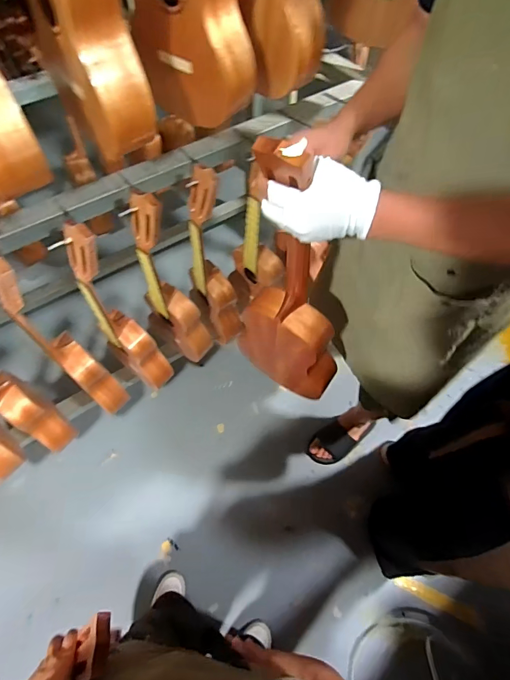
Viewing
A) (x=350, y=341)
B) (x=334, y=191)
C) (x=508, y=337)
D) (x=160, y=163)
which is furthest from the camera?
(x=508, y=337)

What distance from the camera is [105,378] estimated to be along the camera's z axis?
963 mm

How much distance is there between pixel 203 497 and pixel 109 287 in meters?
0.961

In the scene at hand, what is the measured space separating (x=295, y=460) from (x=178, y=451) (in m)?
0.400

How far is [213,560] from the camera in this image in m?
1.162

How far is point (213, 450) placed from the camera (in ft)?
4.355

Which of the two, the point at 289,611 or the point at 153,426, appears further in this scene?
the point at 153,426

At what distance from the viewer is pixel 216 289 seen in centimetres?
101.2

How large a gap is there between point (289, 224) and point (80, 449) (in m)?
1.179

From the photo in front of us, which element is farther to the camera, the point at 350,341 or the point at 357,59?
the point at 357,59

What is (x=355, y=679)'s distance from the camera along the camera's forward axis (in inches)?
39.48

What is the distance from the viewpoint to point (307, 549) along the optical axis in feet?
3.784

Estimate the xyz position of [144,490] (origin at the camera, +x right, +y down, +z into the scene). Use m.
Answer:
(-0.365, 0.496, 1.269)

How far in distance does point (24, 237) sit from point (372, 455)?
1166mm

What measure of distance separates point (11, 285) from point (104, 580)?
955 mm

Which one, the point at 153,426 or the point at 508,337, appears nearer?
the point at 153,426

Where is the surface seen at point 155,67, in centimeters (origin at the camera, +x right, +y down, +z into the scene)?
(-16.0, -43.6, 59.9)

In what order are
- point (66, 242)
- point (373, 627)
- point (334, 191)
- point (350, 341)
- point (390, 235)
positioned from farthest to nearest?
point (373, 627), point (350, 341), point (66, 242), point (390, 235), point (334, 191)

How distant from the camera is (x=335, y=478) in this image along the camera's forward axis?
1245mm

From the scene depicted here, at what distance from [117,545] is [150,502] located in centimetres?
15.0

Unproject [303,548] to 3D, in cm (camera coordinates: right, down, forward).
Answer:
(14.0, 61.2, 115.8)

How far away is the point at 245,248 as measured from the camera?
1.052 metres

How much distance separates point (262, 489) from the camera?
125.8cm
